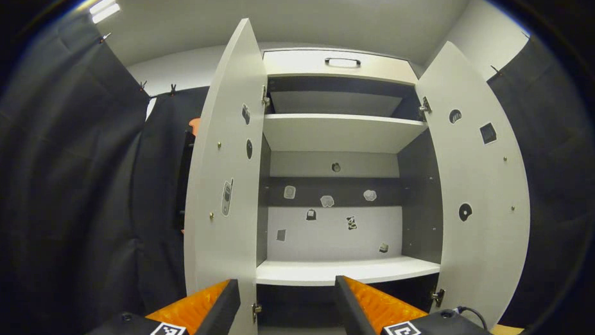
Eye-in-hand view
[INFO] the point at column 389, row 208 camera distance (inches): 30
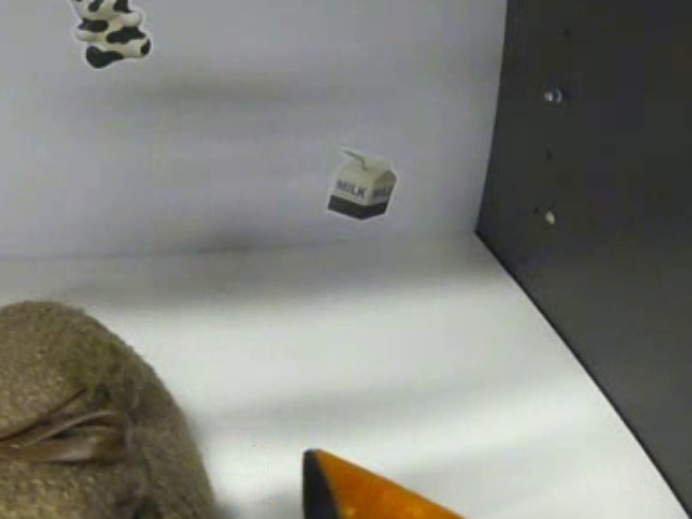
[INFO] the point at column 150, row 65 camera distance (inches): 10
